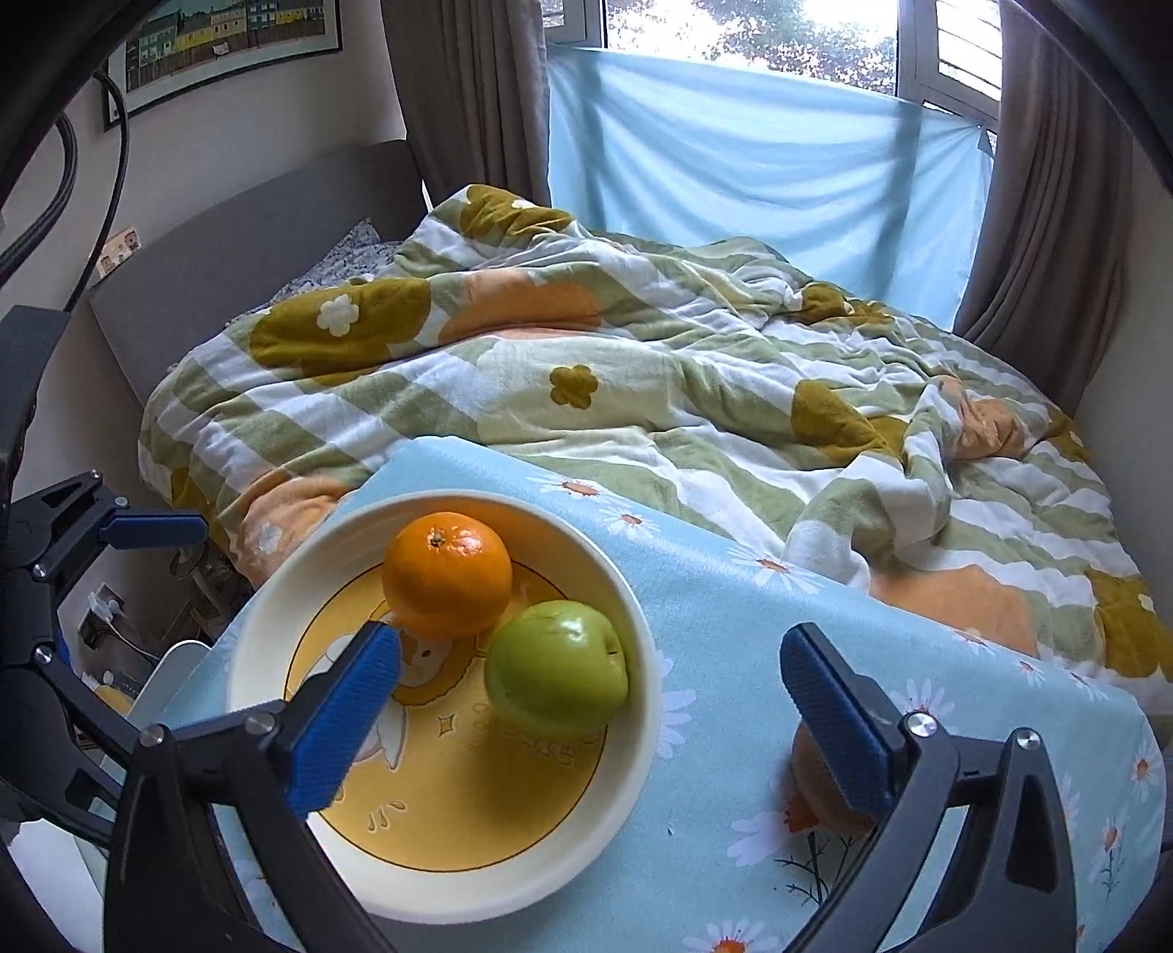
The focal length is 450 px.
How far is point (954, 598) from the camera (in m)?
0.35
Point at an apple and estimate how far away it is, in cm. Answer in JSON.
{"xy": [556, 669], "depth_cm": 14.2}
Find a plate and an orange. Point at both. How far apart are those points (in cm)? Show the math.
Plate: pixel (263, 624), depth ≈ 17.6 cm
Orange: pixel (448, 575), depth ≈ 17.1 cm
Difference across the image ≈ 11.2 cm
Depth difference = 17.6 - 17.1 = 0.5 cm
Straight-line distance = √(difference across the image² + depth difference²) = √(11.2² + 0.5²) = 11.2 cm
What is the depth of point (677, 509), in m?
0.44
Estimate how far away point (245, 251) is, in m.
0.72
